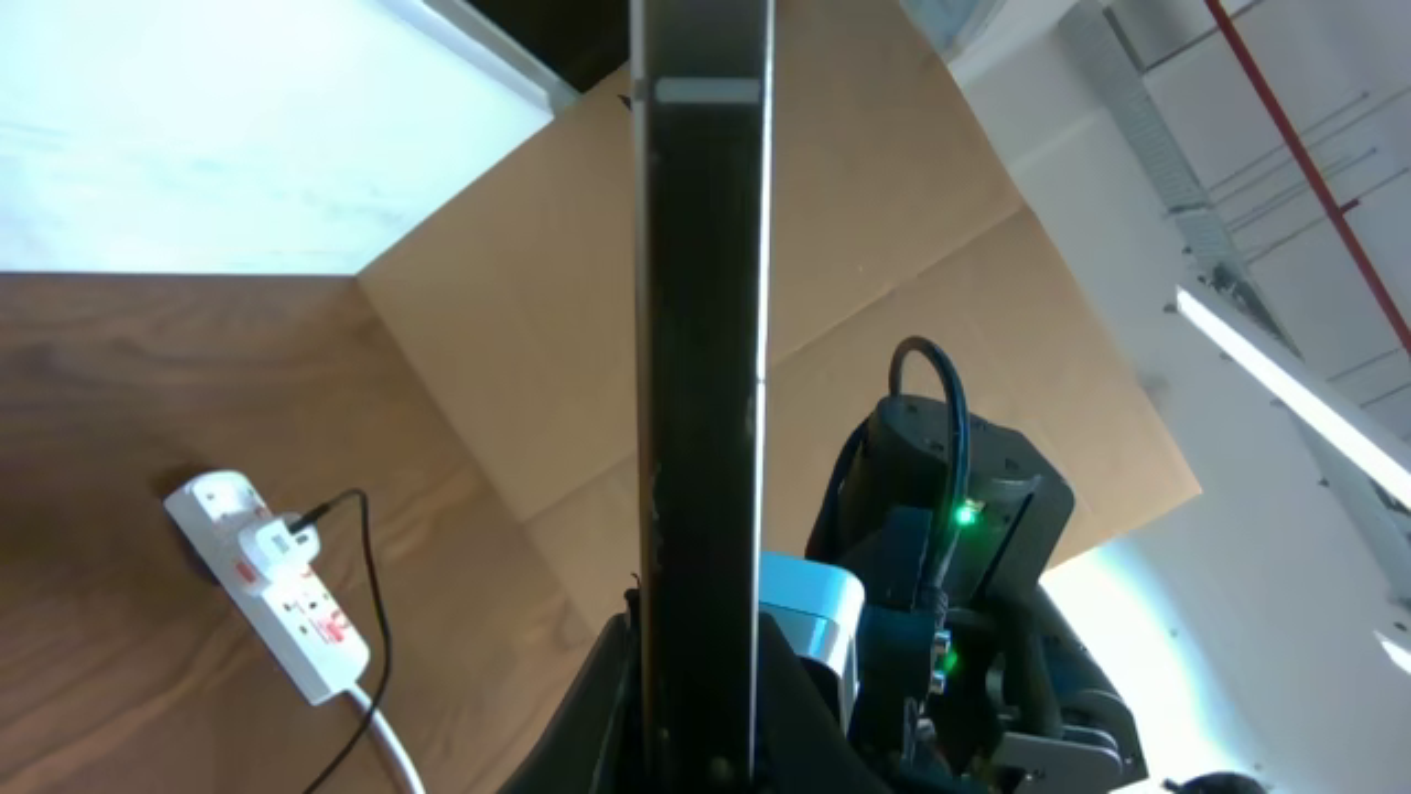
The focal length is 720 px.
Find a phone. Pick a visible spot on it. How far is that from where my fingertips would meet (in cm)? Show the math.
Where the fingertips would meet: at (703, 651), depth ≈ 9.5 cm
Phone: at (704, 331), depth ≈ 5.7 cm
Forward = object depth - fingertip depth = 5.7 - 9.5 = -3.8 cm
Right of the fingertips ≈ 0.0 cm
Down from the fingertips ≈ -3.9 cm
Straight-line distance = √(forward² + right² + down²) = √((-3.8)² + 0.0² + (-3.9)²) = 5.4 cm
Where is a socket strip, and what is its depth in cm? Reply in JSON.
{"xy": [263, 578], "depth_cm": 54.9}
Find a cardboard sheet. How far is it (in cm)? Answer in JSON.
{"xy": [552, 331], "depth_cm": 95.1}
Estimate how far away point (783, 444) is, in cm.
92.8
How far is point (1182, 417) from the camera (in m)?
3.182
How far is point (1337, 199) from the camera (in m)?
2.660
